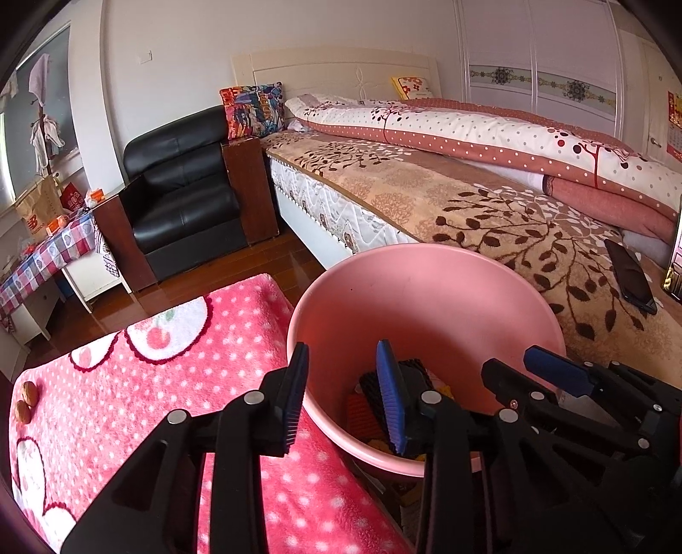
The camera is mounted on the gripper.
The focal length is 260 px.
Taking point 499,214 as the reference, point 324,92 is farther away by 115.9 cm.
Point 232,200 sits 111.4 cm from the camera.
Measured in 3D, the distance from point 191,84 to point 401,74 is 161.3 cm.
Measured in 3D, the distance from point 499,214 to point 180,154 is 167.1 cm.
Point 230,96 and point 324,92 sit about 66.7 cm from each other.
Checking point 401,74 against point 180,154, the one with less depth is point 180,154.
